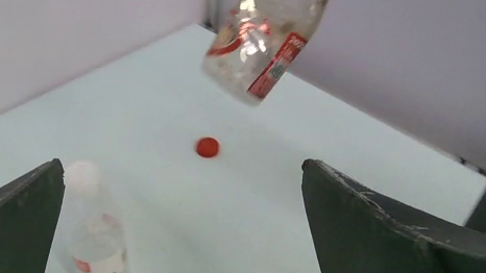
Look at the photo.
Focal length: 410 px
Would the claim 'the label at <293, 45> sits to the left of the white cap at <82, 174> from the camera's view' be accurate?
=> no
If only the left half of the picture were blacked out, would the bottle at <96, 240> be mostly blacked out too?
=> yes
A person faces the camera. To push the white cap at <82, 174> toward the label at <293, 45>, which way should they slide it, their right or left?
=> left
